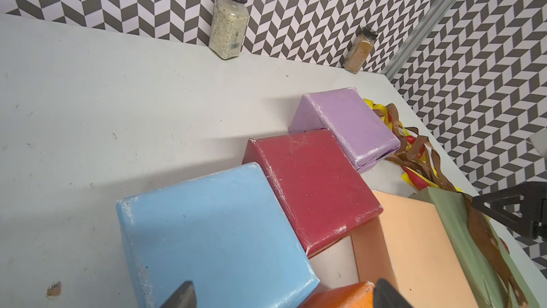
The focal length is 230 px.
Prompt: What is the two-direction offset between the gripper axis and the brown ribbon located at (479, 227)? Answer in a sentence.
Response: To center the brown ribbon located at (479, 227) on the tool axis, the gripper moves 14 in to the right and 7 in down.

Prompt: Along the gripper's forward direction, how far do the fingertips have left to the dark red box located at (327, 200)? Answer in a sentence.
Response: Ignoring sideways offset, the dark red box located at (327, 200) is ahead of the fingertips along the approach axis by 6 in.

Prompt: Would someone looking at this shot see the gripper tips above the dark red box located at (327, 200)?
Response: No.

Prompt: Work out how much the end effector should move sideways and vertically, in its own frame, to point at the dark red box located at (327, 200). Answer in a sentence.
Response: Aligning the claw with the dark red box located at (327, 200) in gripper coordinates takes 3 in to the right and 3 in down.

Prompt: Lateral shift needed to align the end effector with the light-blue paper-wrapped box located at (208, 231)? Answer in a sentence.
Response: Lining my fingers up with the light-blue paper-wrapped box located at (208, 231) takes a sideways move of 2 in to the left.

